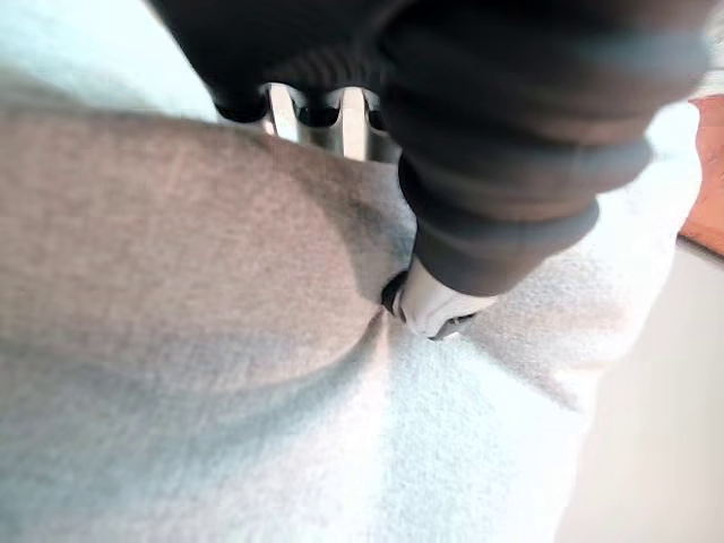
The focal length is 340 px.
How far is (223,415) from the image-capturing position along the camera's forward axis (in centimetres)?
9.9

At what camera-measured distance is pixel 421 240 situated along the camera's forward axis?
0.08 metres

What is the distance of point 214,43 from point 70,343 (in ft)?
0.28

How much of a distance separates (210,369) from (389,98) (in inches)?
3.37

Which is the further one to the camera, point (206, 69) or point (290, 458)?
point (290, 458)

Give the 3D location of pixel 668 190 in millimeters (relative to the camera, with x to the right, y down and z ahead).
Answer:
(128, -39, 148)

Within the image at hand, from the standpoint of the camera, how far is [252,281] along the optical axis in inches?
4.14

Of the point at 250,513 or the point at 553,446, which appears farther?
the point at 553,446

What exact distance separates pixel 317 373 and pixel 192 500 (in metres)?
0.04

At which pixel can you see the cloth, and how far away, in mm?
(396,413), 115 mm

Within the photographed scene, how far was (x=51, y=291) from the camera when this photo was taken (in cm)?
9.1

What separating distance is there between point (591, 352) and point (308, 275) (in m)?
0.11

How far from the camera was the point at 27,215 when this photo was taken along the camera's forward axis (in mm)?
91

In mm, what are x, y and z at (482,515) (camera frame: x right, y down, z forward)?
(35, 74, 109)

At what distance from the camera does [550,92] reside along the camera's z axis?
0.150 feet

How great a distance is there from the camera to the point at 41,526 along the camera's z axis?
0.258 feet

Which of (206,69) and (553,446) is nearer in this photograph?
(206,69)

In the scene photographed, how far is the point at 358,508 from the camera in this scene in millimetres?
105
